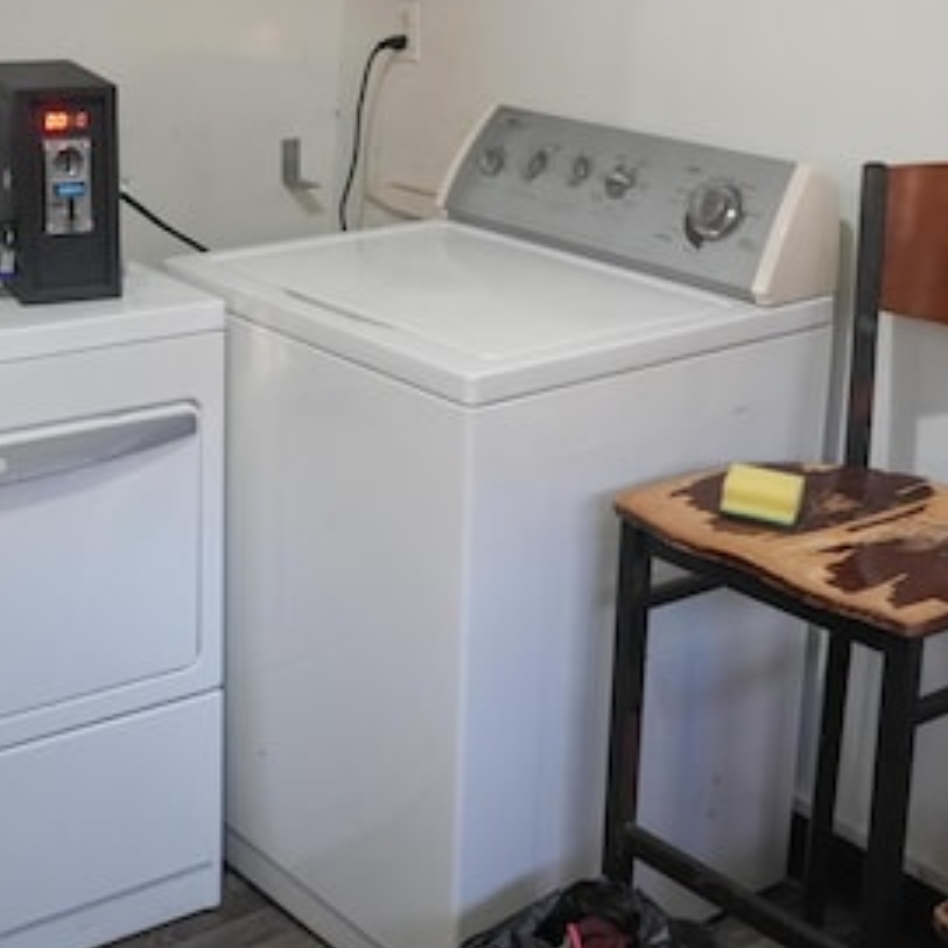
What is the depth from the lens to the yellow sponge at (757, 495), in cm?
189.0
